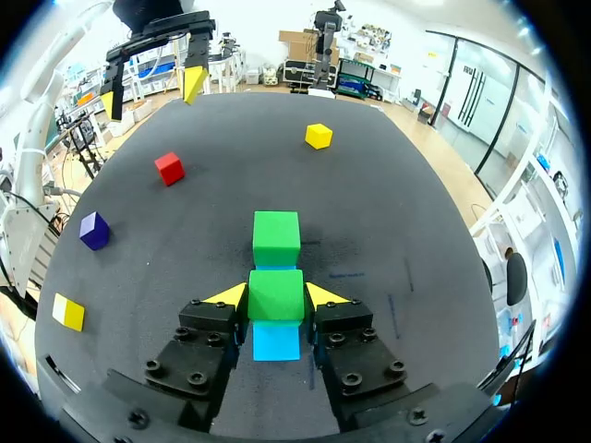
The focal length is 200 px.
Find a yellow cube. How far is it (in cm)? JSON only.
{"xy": [319, 136], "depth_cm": 28.5}
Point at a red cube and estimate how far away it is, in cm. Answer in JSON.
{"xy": [169, 165], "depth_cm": 21.4}
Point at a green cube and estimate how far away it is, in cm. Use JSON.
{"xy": [275, 291], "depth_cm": 9.6}
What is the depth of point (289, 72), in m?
2.714
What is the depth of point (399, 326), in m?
0.137
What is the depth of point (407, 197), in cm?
24.7
